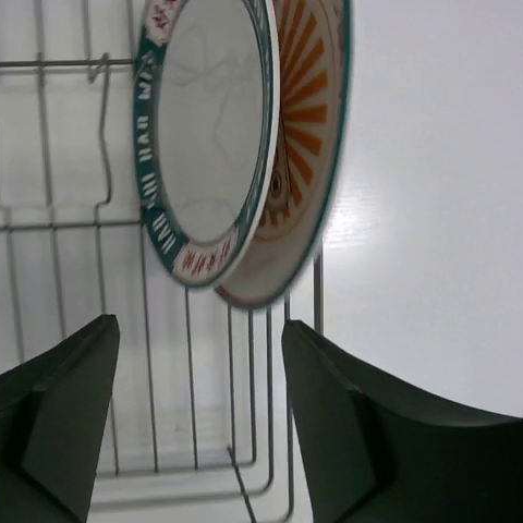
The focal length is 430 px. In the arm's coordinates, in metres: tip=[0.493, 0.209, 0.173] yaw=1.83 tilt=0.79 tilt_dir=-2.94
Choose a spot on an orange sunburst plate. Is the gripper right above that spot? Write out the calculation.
Orange sunburst plate: at (301, 163)
Where the gripper would land: (186, 280)
Error right in the picture ≈ 0.039 m
Error up in the picture ≈ 0.059 m
Picture right, in the arm's axes = (cos(yaw), sin(yaw)) = (cos(1.83), sin(1.83)) = (-0.256, 0.967)
Picture up, in the arm's axes = (-sin(yaw), cos(yaw)) = (-0.967, -0.256)
Move = error right × picture right + error up × picture up = 0.039 × (-0.256, 0.967) + 0.059 × (-0.967, -0.256) = (-0.067, 0.023) m
Target = tip + move = (0.493, 0.209) + (-0.067, 0.023) = (0.426, 0.232) m
Distance to move = √((-0.067)² + 0.023²) = 0.071 m
Lined up (within 0.02 m)? 0.071 ≥ 0.02, so no
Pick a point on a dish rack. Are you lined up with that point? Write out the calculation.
Dish rack: at (13, 229)
Where the gripper would land: (186, 280)
Error right in the picture ≈ -0.124 m
Error up in the picture ≈ 0.039 m
Picture right, in the arm's axes = (cos(yaw), sin(yaw)) = (cos(1.83), sin(1.83)) = (-0.256, 0.967)
Picture up, in the arm's axes = (-sin(yaw), cos(yaw)) = (-0.967, -0.256)
Move = error right × picture right + error up × picture up = -0.124 × (-0.256, 0.967) + 0.039 × (-0.967, -0.256) = (-0.006, -0.130) m
Target = tip + move = (0.493, 0.209) + (-0.006, -0.130) = (0.487, 0.079) m
Distance to move = √((-0.006)² + (-0.130)²) = 0.130 m
Lined up (within 0.02 m)? 0.130 ≥ 0.02, so no
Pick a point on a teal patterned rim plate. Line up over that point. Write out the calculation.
Teal patterned rim plate: at (203, 142)
Where the gripper would land: (186, 280)
Error right in the picture ≈ 0.007 m
Error up in the picture ≈ 0.083 m
Picture right, in the arm's axes = (cos(yaw), sin(yaw)) = (cos(1.83), sin(1.83)) = (-0.256, 0.967)
Picture up, in the arm's axes = (-sin(yaw), cos(yaw)) = (-0.967, -0.256)
Move = error right × picture right + error up × picture up = 0.007 × (-0.256, 0.967) + 0.083 × (-0.967, -0.256) = (-0.082, -0.014) m
Target = tip + move = (0.493, 0.209) + (-0.082, -0.014) = (0.411, 0.195) m
Distance to move = √((-0.082)² + (-0.014)²) = 0.083 m
Lined up to begin with (within 0.02 m)? 0.083 ≥ 0.02, so no
